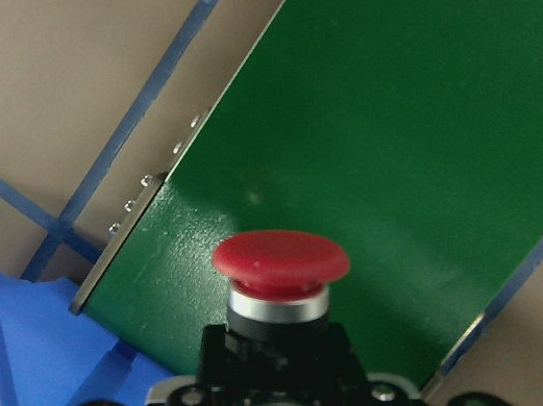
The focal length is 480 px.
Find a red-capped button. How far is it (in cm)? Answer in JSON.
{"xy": [276, 265], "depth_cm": 13.9}
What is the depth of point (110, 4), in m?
0.279
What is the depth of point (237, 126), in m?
0.211
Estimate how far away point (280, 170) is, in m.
0.212
